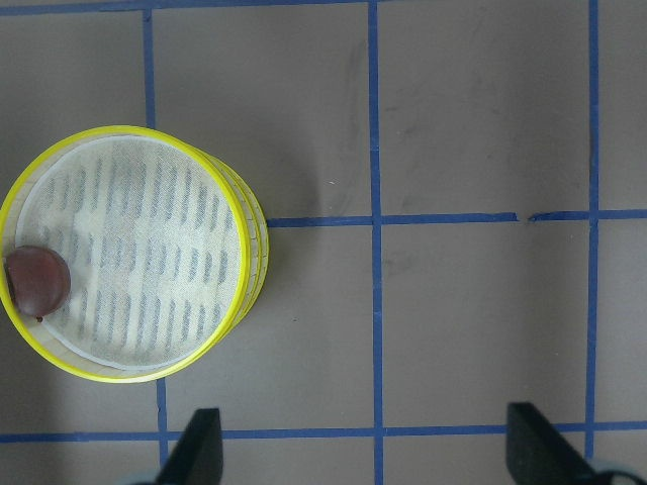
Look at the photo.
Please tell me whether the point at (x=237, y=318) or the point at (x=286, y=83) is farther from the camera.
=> point at (x=286, y=83)
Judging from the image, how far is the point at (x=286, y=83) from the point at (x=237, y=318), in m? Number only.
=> 0.255
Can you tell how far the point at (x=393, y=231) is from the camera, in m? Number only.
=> 0.512
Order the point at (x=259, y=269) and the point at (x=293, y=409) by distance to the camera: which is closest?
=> point at (x=259, y=269)
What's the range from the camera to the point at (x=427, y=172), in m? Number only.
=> 0.507
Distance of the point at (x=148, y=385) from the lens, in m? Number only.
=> 0.527
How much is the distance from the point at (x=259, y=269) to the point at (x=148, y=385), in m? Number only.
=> 0.208
